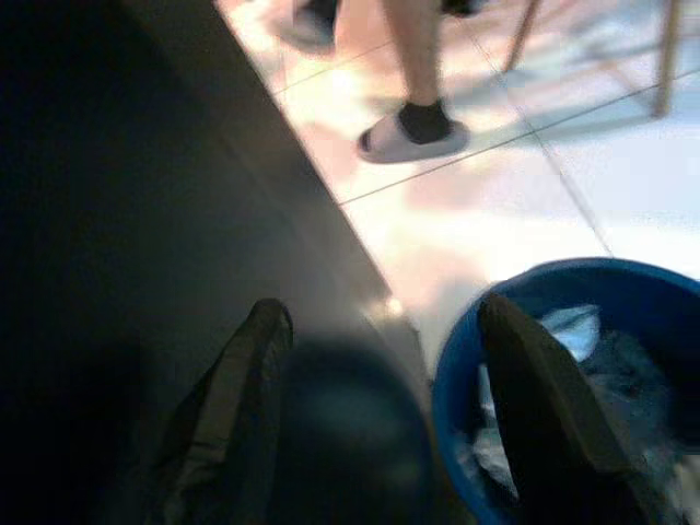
What's the difference between how far the point at (527, 92) is and how far the point at (210, 434) is from the camera? Give it in centimeters. Round it.
=> About 88 centimeters
Work out which of the point at (628, 253) and the point at (661, 347) is closer to the camera.
=> The point at (661, 347)
Measure the straight-line distance from the point at (210, 434) to the point at (661, 347). Give it in centimeters. Round it.
=> About 56 centimeters
How far from the camera would you say the point at (528, 224) is? Give it in centimeters. Round it.
=> About 79 centimeters
need distance the point at (422, 296) to the point at (527, 92)
Give it in centimeters. Round it.
=> About 51 centimeters
What's the camera depth reading for the point at (422, 296)? Give it in centimeters. Round it.
=> About 80 centimeters
Can you tell how far the point at (498, 232) is from the camera? Give it in centimeters. Round it.
=> About 81 centimeters
The point at (498, 232) and the point at (628, 253): distance? Give it in centimeters. Round it.
=> About 21 centimeters
